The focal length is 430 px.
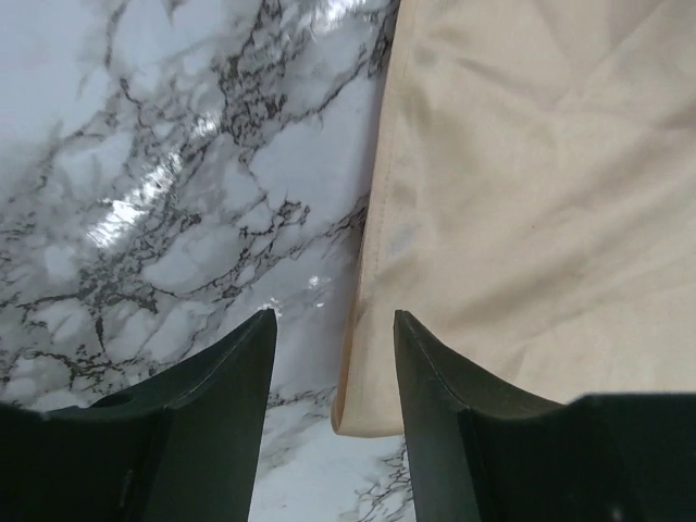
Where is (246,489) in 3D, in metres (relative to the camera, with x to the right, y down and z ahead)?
(-0.027, 0.057, 0.107)

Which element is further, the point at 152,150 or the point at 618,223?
the point at 618,223

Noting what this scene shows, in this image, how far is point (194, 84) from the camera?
147 mm

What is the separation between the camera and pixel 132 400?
0.07 metres

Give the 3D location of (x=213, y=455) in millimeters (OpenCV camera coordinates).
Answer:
(-27, 37, 83)

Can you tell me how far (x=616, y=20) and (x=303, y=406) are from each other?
212 mm

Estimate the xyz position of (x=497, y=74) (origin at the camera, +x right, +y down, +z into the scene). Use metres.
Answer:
(0.058, -0.075, 0.166)

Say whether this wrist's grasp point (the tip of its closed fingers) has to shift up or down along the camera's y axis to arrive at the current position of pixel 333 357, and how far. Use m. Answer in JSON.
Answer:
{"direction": "down", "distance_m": 0.023}

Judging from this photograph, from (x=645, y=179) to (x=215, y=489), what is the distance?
0.714 feet

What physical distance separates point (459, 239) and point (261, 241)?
85 millimetres

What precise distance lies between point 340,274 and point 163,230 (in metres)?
0.07

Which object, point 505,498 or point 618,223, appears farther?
point 618,223

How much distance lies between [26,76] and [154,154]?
4.3 cm

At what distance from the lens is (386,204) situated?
0.17 meters

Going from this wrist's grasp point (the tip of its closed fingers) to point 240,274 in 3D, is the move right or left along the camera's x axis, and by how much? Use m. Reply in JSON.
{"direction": "left", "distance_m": 0.039}

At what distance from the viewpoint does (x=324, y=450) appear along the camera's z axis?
216mm

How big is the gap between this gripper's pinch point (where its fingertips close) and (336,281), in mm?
37

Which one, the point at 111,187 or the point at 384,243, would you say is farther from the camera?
the point at 384,243

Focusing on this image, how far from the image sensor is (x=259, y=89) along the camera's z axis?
151 mm

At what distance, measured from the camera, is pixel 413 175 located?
0.569ft

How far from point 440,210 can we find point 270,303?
0.08 meters

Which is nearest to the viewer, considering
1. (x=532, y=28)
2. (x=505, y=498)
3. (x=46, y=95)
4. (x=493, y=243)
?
(x=505, y=498)

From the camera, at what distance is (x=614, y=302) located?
219 mm

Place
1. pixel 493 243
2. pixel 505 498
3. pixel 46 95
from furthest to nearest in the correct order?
pixel 493 243, pixel 46 95, pixel 505 498

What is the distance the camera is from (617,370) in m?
0.24

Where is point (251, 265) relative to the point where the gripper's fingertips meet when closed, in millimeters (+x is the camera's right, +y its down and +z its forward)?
(-34, -19, 25)

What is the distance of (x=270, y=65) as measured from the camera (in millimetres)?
149
